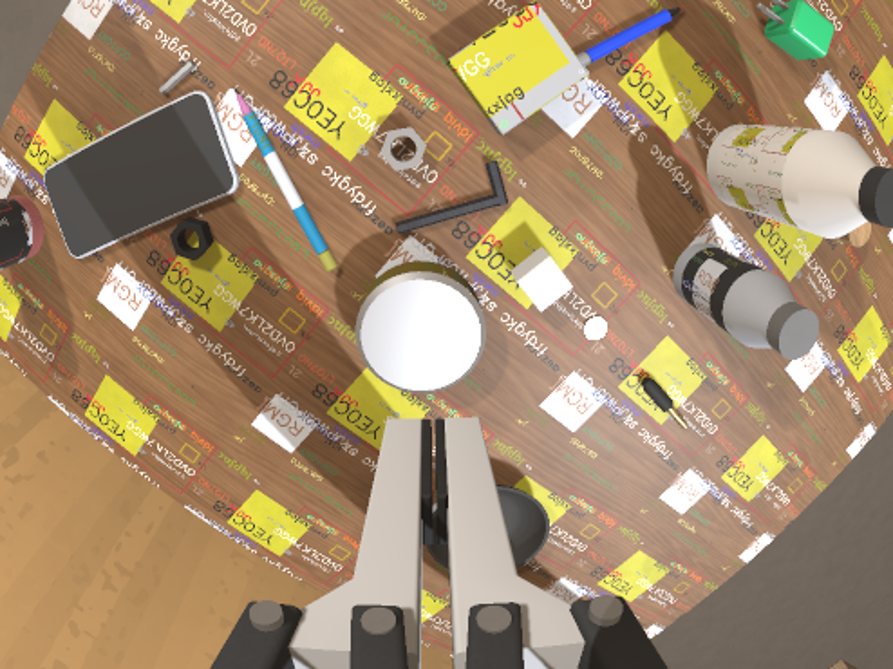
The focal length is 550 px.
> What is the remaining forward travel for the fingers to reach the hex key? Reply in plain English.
About 249 millimetres along the axis.
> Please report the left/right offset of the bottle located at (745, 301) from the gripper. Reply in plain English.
Probably 184 millimetres right.
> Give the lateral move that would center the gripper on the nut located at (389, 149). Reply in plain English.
Probably 26 millimetres left.
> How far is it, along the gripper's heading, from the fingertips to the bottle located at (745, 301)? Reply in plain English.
About 164 millimetres, forward only.
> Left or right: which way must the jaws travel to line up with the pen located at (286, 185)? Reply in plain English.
Should be left.
